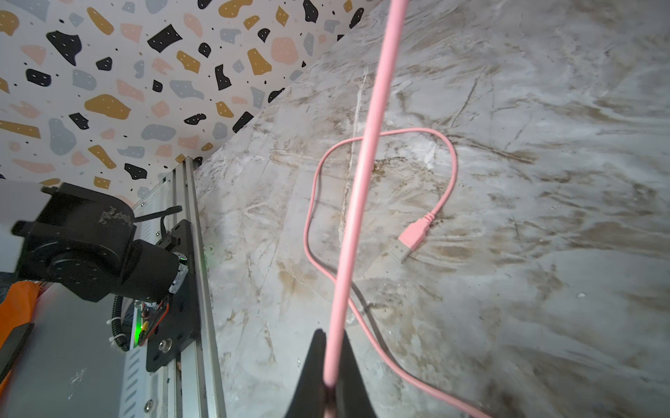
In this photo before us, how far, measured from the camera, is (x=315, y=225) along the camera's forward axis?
26.7 cm

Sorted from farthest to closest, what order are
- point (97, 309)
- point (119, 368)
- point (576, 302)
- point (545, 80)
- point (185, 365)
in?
1. point (97, 309)
2. point (119, 368)
3. point (185, 365)
4. point (545, 80)
5. point (576, 302)

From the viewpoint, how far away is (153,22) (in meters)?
0.411

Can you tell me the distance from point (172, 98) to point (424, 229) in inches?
21.06

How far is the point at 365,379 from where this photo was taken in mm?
172

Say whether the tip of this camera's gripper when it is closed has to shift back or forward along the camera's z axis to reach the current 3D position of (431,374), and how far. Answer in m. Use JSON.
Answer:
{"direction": "forward", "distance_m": 0.062}

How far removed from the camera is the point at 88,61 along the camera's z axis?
40.0 cm

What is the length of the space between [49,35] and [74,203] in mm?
339

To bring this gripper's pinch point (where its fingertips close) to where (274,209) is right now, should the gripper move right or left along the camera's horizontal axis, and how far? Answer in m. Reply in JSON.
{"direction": "left", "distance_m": 0.073}

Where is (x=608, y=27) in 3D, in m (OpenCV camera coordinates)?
(0.266, -0.160, 0.225)

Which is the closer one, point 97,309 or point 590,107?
point 590,107

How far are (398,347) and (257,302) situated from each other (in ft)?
0.491

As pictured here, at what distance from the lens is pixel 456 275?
179mm

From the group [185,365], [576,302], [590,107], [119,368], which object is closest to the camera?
[576,302]

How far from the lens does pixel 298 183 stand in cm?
31.8

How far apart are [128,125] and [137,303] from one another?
1.102ft

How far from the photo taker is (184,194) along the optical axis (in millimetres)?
456

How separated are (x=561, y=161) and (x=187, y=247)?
43.1cm

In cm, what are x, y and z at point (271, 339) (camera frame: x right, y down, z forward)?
(-5.4, 11.7, 22.1)

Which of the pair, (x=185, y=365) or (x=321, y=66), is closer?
(x=185, y=365)

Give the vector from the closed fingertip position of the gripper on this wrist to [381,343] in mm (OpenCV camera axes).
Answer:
(41, 47, 85)

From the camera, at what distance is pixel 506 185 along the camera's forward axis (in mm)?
195

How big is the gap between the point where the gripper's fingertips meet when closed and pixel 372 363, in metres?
0.105

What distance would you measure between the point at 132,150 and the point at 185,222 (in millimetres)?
248

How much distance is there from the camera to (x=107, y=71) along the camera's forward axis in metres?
0.416

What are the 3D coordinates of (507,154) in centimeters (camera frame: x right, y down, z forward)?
(15.7, -4.3, 20.7)

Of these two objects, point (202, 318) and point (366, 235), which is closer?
point (366, 235)
